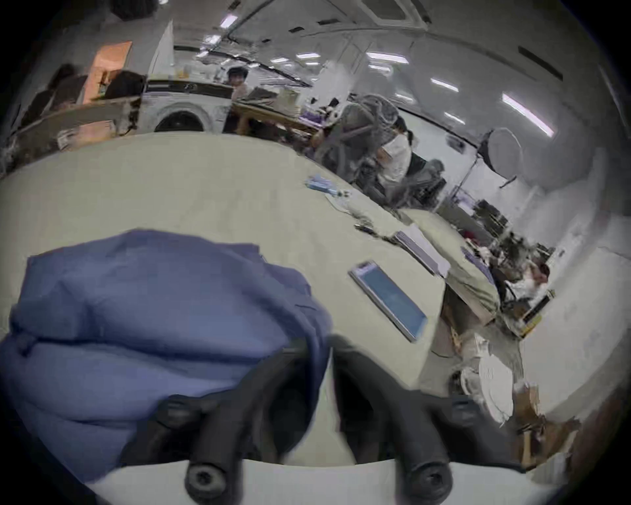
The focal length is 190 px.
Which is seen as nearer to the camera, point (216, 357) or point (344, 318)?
point (216, 357)

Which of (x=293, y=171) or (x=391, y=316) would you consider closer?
(x=391, y=316)

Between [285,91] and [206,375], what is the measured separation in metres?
1.635

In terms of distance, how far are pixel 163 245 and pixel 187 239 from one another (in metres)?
0.031

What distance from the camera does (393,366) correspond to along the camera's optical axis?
0.181 metres

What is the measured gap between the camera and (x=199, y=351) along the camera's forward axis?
117 millimetres

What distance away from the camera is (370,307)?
0.801ft

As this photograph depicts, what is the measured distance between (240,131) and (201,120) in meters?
0.314

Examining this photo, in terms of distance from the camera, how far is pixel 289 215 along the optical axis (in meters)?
0.346

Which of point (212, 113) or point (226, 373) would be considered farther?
point (212, 113)

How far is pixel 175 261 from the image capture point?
138mm

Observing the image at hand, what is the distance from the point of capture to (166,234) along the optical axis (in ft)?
0.604

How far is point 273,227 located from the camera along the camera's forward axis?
0.299 metres

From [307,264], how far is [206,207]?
19.0 centimetres

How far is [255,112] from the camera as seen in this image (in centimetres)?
101.3

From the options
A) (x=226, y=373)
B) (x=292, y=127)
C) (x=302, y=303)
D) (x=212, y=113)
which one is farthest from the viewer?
(x=292, y=127)

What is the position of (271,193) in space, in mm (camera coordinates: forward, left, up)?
(398, 98, 135)

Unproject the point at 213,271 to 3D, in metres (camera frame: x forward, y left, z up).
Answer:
(0.150, 0.090, -0.016)

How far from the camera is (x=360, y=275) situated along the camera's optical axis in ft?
0.913

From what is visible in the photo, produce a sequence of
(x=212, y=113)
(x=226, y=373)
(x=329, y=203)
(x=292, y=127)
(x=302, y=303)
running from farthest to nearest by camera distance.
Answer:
(x=292, y=127) > (x=212, y=113) > (x=329, y=203) > (x=302, y=303) > (x=226, y=373)

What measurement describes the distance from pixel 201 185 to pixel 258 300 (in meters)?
0.299

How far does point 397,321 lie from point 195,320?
0.793 feet

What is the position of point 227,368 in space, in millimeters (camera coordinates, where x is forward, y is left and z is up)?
(106, 62, -81)
